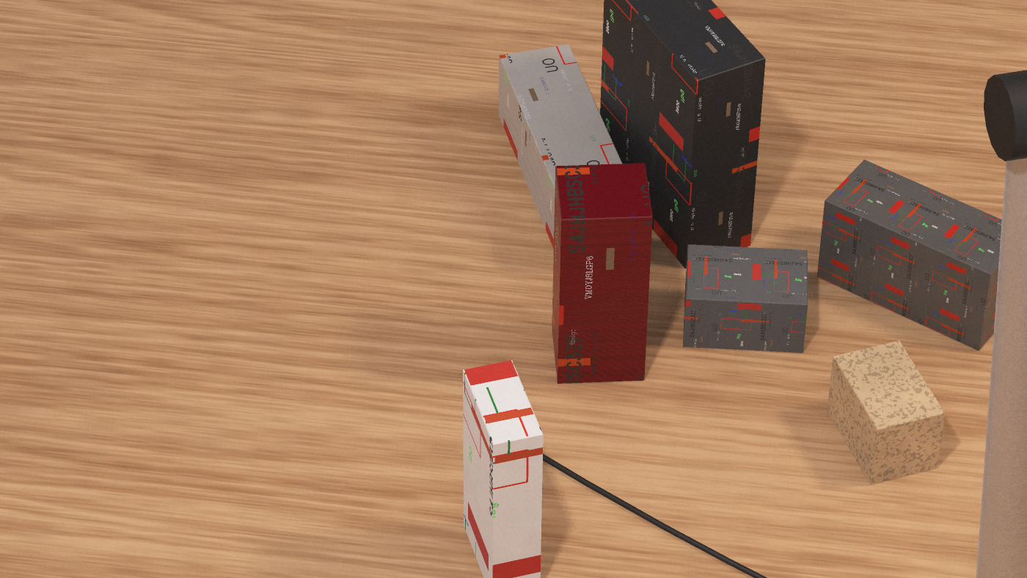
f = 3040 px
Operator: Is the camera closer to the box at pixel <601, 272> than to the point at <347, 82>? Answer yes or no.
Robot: yes
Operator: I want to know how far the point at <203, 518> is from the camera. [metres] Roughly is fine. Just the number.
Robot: 2.4
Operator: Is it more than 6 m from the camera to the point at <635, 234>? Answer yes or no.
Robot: no
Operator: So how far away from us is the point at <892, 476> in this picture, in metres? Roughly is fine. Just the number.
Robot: 2.4
